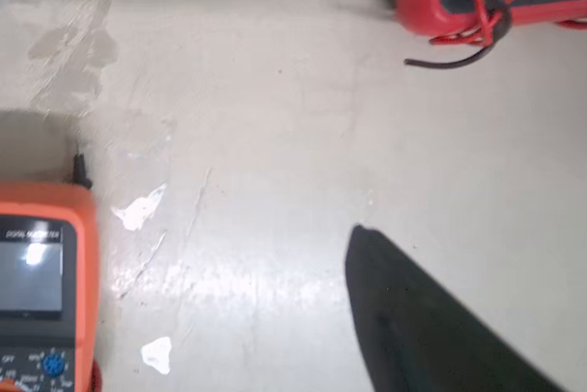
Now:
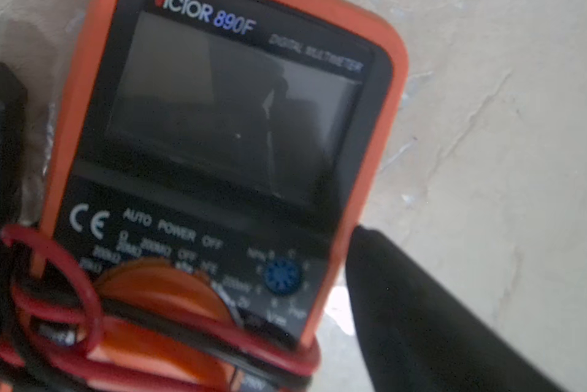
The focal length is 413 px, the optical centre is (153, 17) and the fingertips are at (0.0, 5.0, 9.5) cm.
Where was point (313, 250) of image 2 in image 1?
[65, 344]
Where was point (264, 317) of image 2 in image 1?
out of view
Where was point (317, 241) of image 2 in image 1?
[66, 339]
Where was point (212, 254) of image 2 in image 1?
[10, 365]
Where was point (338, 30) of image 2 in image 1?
[40, 218]
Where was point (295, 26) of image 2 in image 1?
[18, 222]
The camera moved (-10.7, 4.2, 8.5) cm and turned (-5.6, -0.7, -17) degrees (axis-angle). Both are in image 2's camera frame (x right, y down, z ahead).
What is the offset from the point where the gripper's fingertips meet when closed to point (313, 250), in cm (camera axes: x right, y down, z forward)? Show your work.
In image 1: (65, 344)
Lens distortion: small
With the camera's turn undone = (65, 344) rotated by (5.6, 0.7, 17) degrees = (-4, 247)
Shift in x = -4 - 313 = -317 px
Pixels from centre = -4 - 153 = -157 px
Depth = (focal length * move right - pixels from centre * move ahead) / shift = (413 * (-10.7) - (-157) * 8.5) / (-317) = (-4419.1 - (-1334.5)) / (-317) = -3084.6 / (-317) = 9.7 cm
Right of the camera: about 3.8 cm
Down from the camera: about 5.2 cm
Offset = (right, down, depth) - fingertips = (3.8, 5.2, 9.7) - (0.0, 5.0, 9.5) = (3.8, 0.2, 0.2) cm
Between the fingers? maybe
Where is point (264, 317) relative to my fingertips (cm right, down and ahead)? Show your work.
In image 1: out of view, so can't triangulate
Estimated depth: about 10.1 cm
Right of the camera: about 2.7 cm
Down from the camera: about 6.9 cm
Offset = (right, down, depth) - fingertips = (2.7, 6.9, 10.1) - (0.0, 5.0, 9.5) = (2.7, 1.9, 0.6) cm
Between the fingers? no
